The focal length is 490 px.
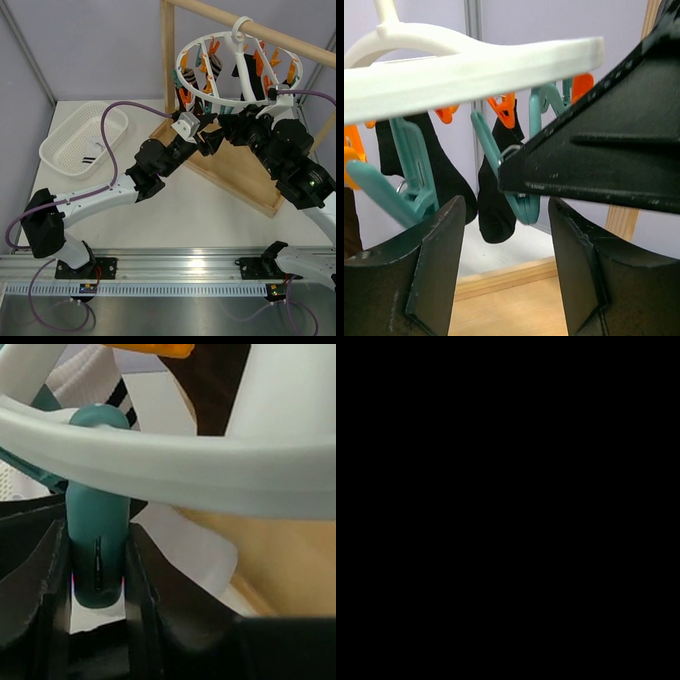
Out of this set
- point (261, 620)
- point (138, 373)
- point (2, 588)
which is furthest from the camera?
point (138, 373)

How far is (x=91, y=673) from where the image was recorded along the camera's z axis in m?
0.15

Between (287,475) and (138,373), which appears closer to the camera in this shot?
(287,475)

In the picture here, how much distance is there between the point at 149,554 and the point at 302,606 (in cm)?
46.5

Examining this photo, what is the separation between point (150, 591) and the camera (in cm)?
9.4

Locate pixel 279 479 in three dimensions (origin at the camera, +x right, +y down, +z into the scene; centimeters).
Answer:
(2.2, -0.7, 10.2)

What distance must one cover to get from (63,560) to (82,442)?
0.03m

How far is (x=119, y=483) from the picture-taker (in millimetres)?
103

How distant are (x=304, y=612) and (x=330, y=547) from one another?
80mm

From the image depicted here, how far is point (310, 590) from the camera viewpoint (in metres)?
0.56

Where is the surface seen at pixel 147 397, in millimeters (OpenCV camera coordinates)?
(-34, -188, 801)

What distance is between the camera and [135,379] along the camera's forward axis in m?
0.84

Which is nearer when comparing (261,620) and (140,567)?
(261,620)

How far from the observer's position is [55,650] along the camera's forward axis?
99 millimetres

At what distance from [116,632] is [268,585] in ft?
1.45

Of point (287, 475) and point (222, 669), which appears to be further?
point (287, 475)

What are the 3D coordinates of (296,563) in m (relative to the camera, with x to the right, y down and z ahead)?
(0.140, 0.056, 0.575)

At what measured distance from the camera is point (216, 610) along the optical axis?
0.282 ft

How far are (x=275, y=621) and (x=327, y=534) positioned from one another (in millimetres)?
569

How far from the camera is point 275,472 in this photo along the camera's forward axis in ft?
0.33

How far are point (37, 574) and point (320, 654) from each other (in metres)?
0.07

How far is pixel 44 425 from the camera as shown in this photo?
106mm

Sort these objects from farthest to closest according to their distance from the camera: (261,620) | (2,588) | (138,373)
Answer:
(138,373), (2,588), (261,620)
